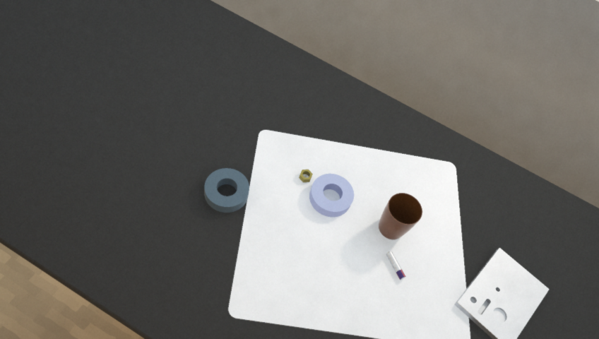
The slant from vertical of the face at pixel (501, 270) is 90°.
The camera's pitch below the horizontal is 57°.
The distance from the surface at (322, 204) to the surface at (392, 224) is 113 millimetres.
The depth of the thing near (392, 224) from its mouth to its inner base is 63 millimetres.
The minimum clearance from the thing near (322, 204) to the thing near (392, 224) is 50 millimetres.
